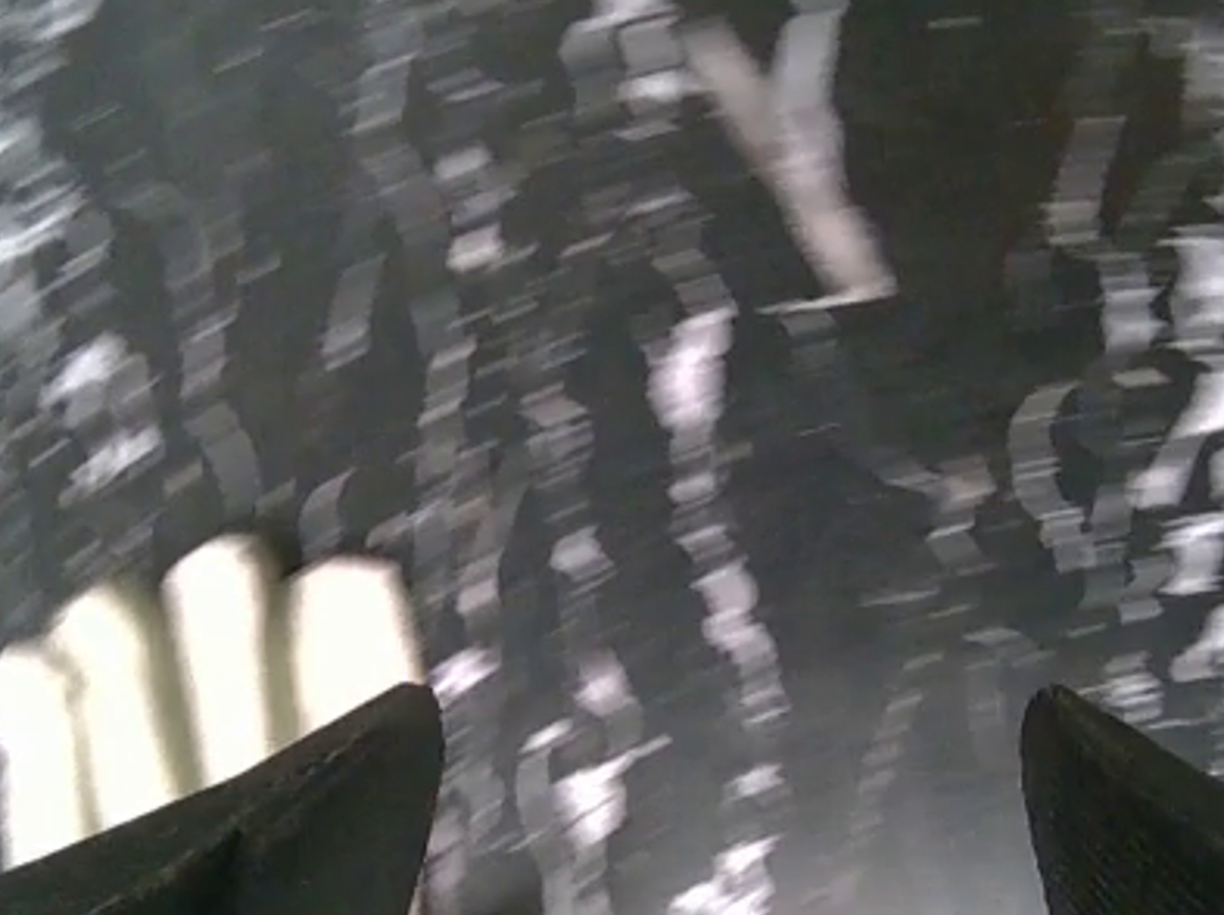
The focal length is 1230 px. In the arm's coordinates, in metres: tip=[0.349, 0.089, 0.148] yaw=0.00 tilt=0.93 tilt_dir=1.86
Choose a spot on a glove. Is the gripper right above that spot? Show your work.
Glove: at (144, 701)
Where the gripper would land: (954, 644)
Offset right in the picture ≈ -0.225 m
Offset up in the picture ≈ -0.021 m
Picture right, in the arm's axes = (cos(yaw), sin(yaw)) = (cos(0.00), sin(0.00)) = (1.000, 0.000)
Picture up, in the arm's axes = (-sin(yaw), cos(yaw)) = (0.000, 1.000)
Move = offset right × picture right + offset up × picture up = -0.225 × (1.000, 0.000) + (-0.021) × (0.000, 1.000) = (-0.225, -0.021) m
Target = tip + move = (0.349, 0.089) + (-0.225, -0.021) = (0.124, 0.068) m
Length of the move = √((-0.225)² + (-0.021)²) = 0.226 m
Lined up (within 0.02 m)? 0.226 ≥ 0.02, so no
